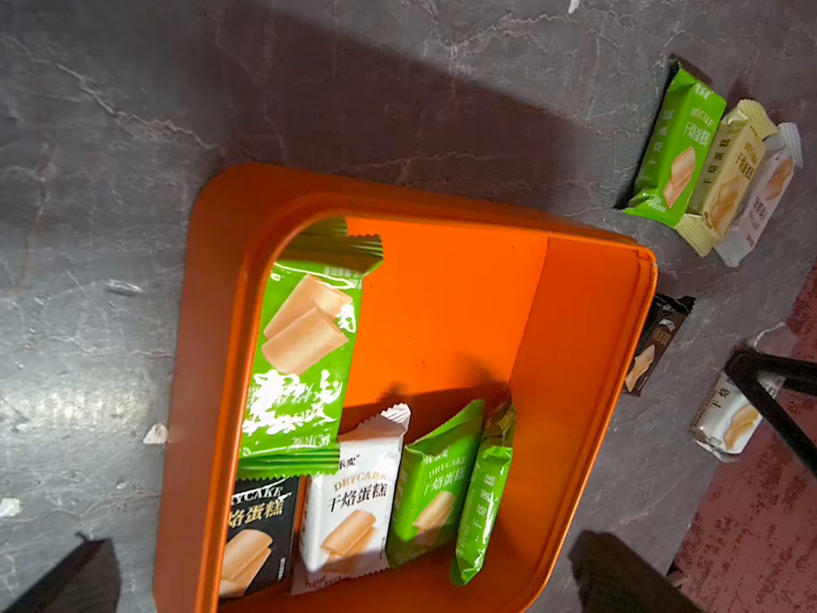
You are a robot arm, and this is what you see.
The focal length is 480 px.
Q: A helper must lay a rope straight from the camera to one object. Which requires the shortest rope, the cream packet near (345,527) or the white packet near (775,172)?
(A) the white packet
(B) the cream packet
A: B
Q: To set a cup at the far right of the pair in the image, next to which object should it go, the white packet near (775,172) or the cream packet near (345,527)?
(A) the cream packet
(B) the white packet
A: B
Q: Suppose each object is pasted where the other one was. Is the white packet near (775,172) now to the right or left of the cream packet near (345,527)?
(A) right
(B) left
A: B
